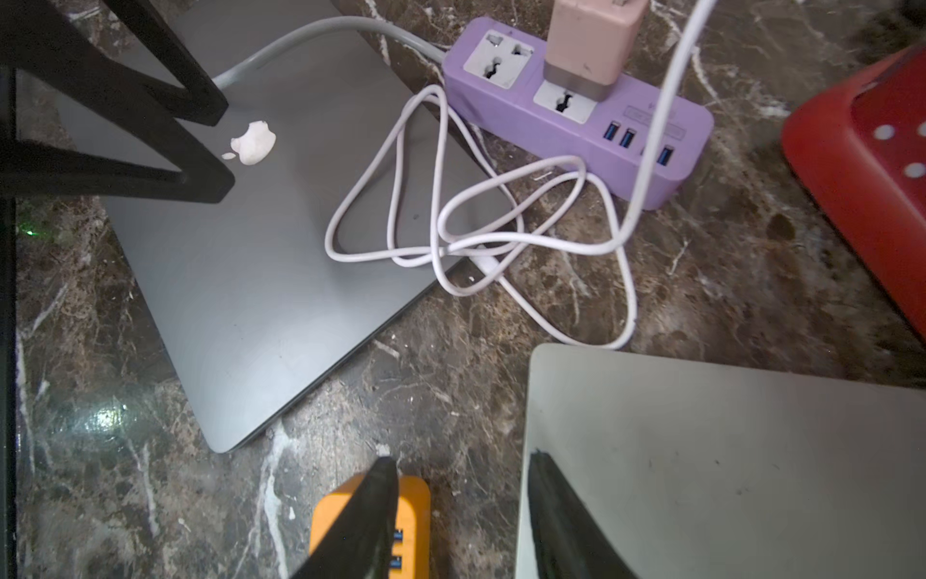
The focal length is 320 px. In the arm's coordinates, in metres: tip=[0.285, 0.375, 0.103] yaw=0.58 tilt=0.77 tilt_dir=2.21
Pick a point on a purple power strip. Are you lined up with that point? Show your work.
Purple power strip: pixel (503, 111)
Going straight down, the gripper lands at: (472, 436)
Gap right in the picture ≈ 0.020 m
Gap up in the picture ≈ 0.176 m
Picture right, in the arm's axes = (cos(yaw), sin(yaw)) = (cos(0.58), sin(0.58)) = (0.836, 0.548)
Picture up, in the arm's axes = (-sin(yaw), cos(yaw)) = (-0.548, 0.836)
Move = gap right × picture right + gap up × picture up = 0.020 × (0.836, 0.548) + 0.176 × (-0.548, 0.836) = (-0.080, 0.158) m
New position = tip + move = (0.285, 0.375) + (-0.080, 0.158) = (0.205, 0.533) m
Length of the move = √((-0.080)² + 0.158²) = 0.177 m
Lined up (within 0.02 m)? 0.177 ≥ 0.02, so no
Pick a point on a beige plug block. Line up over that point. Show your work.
Beige plug block: pixel (593, 27)
Going straight down, the gripper lands at: (472, 436)
Gap right in the picture ≈ 0.059 m
Gap up in the picture ≈ 0.176 m
Picture right, in the arm's axes = (cos(yaw), sin(yaw)) = (cos(0.58), sin(0.58)) = (0.836, 0.548)
Picture up, in the arm's axes = (-sin(yaw), cos(yaw)) = (-0.548, 0.836)
Move = gap right × picture right + gap up × picture up = 0.059 × (0.836, 0.548) + 0.176 × (-0.548, 0.836) = (-0.047, 0.179) m
New position = tip + move = (0.285, 0.375) + (-0.047, 0.179) = (0.238, 0.554) m
Length of the move = √((-0.047)² + 0.179²) = 0.185 m
Lined up before moving (within 0.02 m)? 0.185 ≥ 0.02, so no
